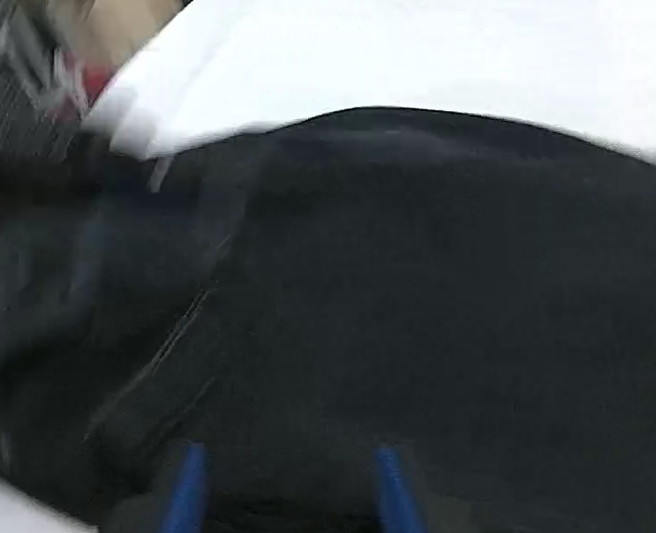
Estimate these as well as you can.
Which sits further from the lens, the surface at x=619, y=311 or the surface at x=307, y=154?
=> the surface at x=307, y=154
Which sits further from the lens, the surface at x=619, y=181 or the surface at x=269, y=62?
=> the surface at x=269, y=62
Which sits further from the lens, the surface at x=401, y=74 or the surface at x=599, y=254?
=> the surface at x=401, y=74
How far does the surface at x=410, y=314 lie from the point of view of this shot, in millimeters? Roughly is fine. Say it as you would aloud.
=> two hundred fifteen millimetres
